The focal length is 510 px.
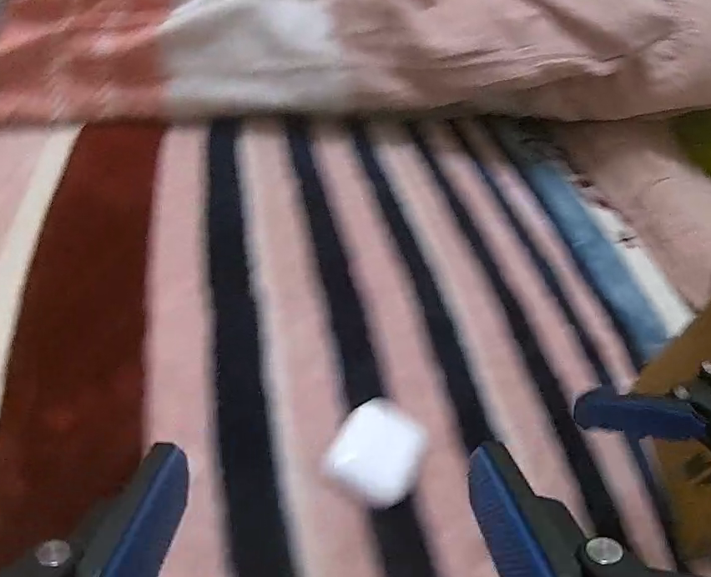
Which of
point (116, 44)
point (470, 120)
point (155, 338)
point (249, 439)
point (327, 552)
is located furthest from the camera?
point (470, 120)

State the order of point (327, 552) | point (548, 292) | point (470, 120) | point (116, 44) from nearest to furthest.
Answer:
point (327, 552)
point (116, 44)
point (548, 292)
point (470, 120)

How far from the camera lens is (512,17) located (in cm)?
48.5

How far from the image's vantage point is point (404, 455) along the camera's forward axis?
0.241 m

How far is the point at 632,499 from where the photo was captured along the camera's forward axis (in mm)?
286

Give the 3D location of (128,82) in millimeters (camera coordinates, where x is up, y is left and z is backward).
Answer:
(172, 183, -367)

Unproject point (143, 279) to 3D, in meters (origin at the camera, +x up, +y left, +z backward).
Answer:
(0.006, 0.122, -0.278)

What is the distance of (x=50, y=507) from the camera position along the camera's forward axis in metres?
0.173

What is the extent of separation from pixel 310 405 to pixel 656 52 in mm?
630

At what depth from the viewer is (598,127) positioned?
632mm

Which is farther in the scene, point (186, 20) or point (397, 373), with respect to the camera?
point (186, 20)

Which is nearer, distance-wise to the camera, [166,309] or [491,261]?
[166,309]

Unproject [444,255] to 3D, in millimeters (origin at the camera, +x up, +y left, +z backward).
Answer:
(26, -70, -398)

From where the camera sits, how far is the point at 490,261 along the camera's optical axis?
416 millimetres

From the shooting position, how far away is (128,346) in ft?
0.800

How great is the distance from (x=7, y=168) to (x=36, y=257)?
0.101 meters

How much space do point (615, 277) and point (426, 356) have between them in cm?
28.4

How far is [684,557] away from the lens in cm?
26.4

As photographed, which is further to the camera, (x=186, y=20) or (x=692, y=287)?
(x=692, y=287)

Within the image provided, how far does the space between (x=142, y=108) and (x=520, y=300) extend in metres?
0.345

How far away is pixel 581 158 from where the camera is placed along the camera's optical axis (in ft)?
2.074

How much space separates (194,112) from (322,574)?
0.366 meters

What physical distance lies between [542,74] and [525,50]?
0.104 ft
